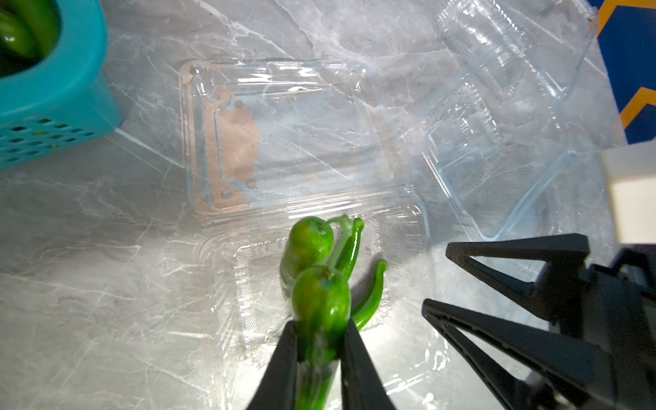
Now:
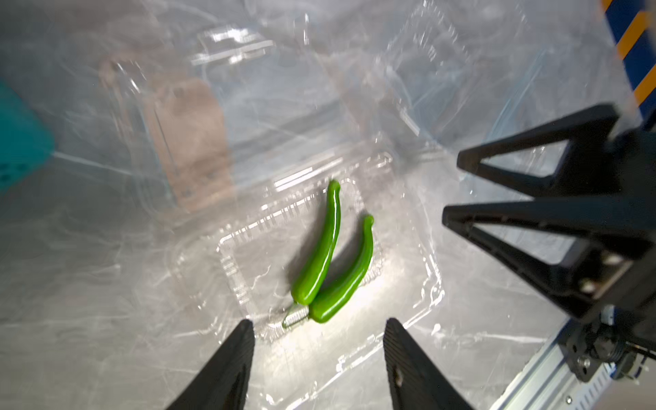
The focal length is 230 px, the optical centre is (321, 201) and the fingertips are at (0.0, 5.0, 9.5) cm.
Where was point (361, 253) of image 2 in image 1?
[370, 296]
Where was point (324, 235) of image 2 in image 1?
[337, 269]
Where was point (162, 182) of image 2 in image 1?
[203, 179]
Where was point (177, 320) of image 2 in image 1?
[177, 317]
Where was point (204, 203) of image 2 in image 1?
[235, 208]
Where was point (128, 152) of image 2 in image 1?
[181, 144]
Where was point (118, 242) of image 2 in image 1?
[146, 224]
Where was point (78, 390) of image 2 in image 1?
[59, 364]
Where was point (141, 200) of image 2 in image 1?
[180, 190]
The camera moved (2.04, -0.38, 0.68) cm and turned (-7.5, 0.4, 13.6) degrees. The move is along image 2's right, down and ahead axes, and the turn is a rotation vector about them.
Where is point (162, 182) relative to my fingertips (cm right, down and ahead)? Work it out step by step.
Same point in image 1: (203, 179)
Lens distortion: small
Corrected for the turn = (203, 179) rotated by (7.5, -0.4, -13.6) degrees = (194, 178)
Disparity in x = 194 − 162 = 32 px
Pixels from centre = 194 − 321 = -127 px
Depth = (focal length × move right − pixels from centre × move ahead) / disparity = (230 × 2.04 − (-127) × 0.68) / 32 = (469.2 − (-86.36)) / 32 = 555.56 / 32 = 17.4 cm
Right of the camera = (x − centre x) × depth / focal length = (162 − 321) × 17.4 / 230 = -12.0 cm
Down from the camera = (y − centre y) × depth / focal length = (182 − 201) × 17.4 / 230 = -1.4 cm
Offset = (right, down, depth) − fingertips = (-12.0, -1.4, 17.4) − (0.0, 5.0, 9.5) = (-12.0, -6.4, 7.9) cm
Between the fingers? no
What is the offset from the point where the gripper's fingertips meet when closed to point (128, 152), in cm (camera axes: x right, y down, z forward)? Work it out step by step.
Same point in image 1: (181, 144)
Lens distortion: small
Corrected for the turn = (181, 144) rotated by (7.5, -0.4, -13.6) degrees = (161, 148)
Disparity in x = 161 − 128 = 33 px
Pixels from centre = 161 − 321 = -160 px
Depth = (focal length × move right − pixels from centre × move ahead) / disparity = (230 × 2.04 − (-160) × 0.68) / 33 = (469.2 − (-108.8)) / 33 = 578 / 33 = 17.5 cm
Right of the camera ≈ -14.7 cm
Down from the camera ≈ -3.5 cm
Offset = (right, down, depth) − fingertips = (-14.7, -3.5, 17.5) − (0.0, 5.0, 9.5) = (-14.7, -8.5, 8.0) cm
Between the fingers? no
